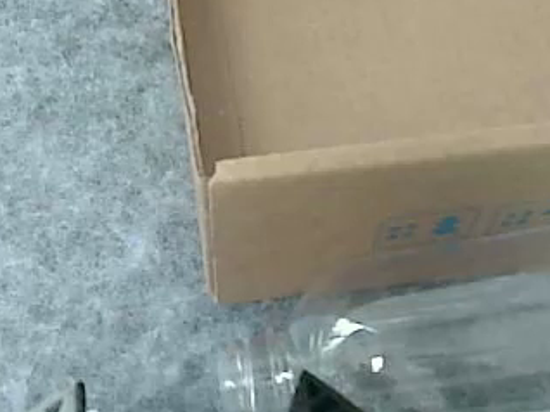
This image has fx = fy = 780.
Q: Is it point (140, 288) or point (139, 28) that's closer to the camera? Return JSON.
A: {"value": "point (140, 288)"}
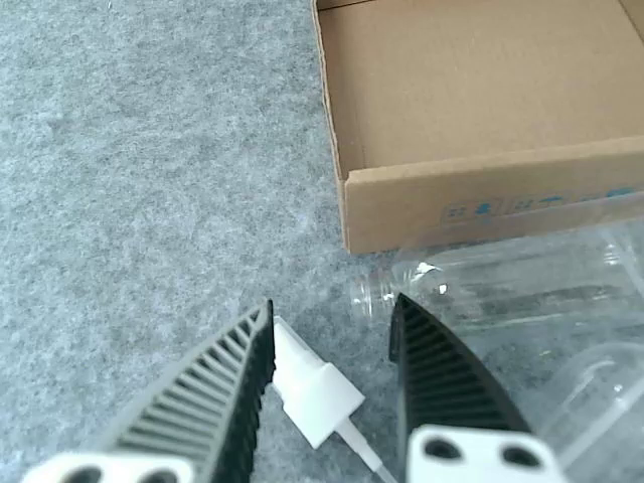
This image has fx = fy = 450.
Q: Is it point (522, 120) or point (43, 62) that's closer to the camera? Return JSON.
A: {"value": "point (522, 120)"}
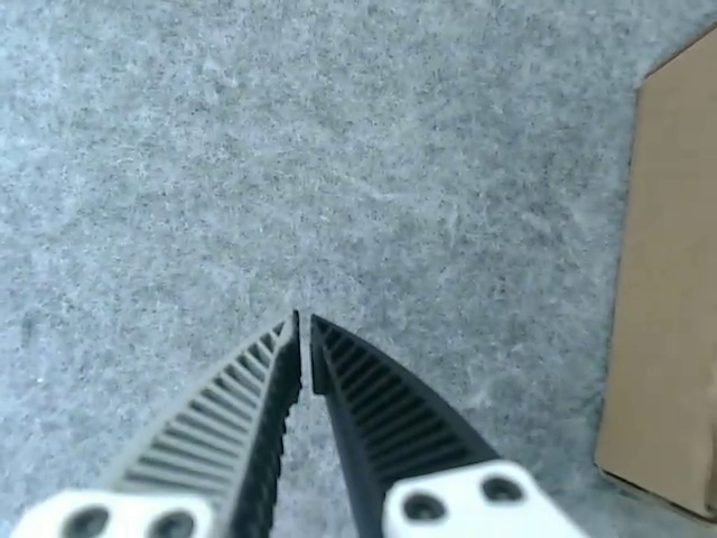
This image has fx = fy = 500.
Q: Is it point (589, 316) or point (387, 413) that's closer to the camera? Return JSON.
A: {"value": "point (387, 413)"}
